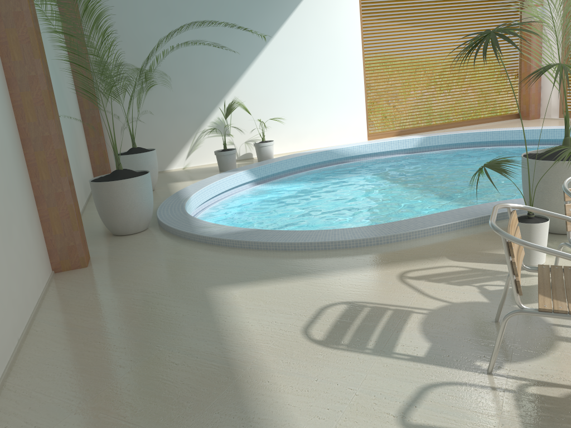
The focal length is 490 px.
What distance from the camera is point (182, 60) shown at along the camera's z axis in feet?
31.0

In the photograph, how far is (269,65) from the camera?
9924mm

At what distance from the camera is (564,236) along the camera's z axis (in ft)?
13.4

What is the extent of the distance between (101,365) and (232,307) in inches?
36.6

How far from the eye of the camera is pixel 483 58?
306 cm

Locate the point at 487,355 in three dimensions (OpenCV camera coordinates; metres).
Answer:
(1.04, 0.73, 2.55)

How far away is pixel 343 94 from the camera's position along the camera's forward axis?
10494mm

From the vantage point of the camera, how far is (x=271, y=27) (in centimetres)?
977

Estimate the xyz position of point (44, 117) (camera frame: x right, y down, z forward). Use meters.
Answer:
(-2.06, -0.83, 4.23)

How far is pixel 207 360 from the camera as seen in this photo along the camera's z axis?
2.79m

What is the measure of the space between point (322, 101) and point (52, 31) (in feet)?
21.4

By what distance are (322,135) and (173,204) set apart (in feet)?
16.3

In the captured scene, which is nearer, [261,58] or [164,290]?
[164,290]

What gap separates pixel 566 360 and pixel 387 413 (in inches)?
38.4

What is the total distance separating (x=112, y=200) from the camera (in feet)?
17.4

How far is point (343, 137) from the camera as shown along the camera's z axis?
35.1ft

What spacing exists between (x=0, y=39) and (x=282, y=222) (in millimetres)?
3588

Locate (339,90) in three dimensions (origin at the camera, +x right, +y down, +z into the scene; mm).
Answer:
(1149, -2611, 10454)

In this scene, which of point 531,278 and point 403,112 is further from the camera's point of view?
point 403,112

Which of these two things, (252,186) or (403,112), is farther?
(403,112)

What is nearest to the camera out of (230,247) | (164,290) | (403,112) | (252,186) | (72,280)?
(164,290)

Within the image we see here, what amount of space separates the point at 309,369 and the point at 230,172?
6098 millimetres

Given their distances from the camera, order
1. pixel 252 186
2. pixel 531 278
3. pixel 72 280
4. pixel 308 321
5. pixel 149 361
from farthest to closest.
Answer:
1. pixel 252 186
2. pixel 72 280
3. pixel 531 278
4. pixel 308 321
5. pixel 149 361
